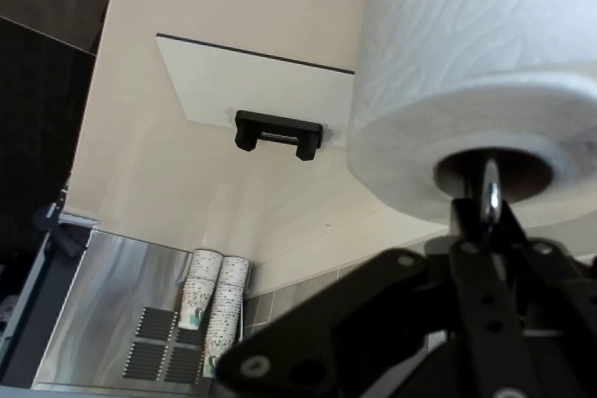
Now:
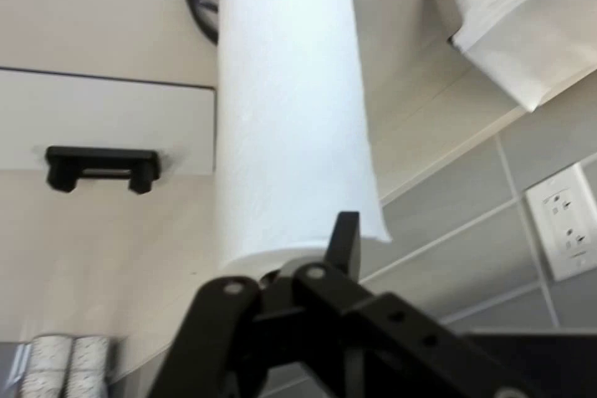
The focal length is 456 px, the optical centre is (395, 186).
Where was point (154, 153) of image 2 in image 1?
[320, 126]
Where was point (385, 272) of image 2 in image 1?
hidden
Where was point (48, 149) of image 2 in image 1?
[238, 112]
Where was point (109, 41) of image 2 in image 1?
[305, 32]
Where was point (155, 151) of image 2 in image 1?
[321, 124]
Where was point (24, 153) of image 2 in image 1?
[219, 112]
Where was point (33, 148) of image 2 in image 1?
[226, 110]
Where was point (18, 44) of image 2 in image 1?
[234, 29]
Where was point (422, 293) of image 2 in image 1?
hidden
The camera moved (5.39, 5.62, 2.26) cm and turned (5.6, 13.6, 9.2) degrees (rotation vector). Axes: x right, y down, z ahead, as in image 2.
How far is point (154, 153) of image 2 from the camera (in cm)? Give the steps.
Same point in image 1: (320, 126)
Lens distortion: small
With the camera's turn undone = (320, 126) rotated by (-5.6, -13.6, -9.2) degrees = (198, 191)
Parallax in x = 198 - 154 = 44 px
Pixels from centre = 198 - 395 = -197 px
Depth = (focal length * move right - pixels from centre * move ahead) / parallax = (456 * 5.39 - (-197) * 2.26) / 44 = (2457.84 - (-445.22)) / 44 = 2903.06 / 44 = 66.0 cm
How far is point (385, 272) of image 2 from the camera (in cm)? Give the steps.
Same point in image 1: hidden, so can't triangulate
Depth ~ 67.7 cm
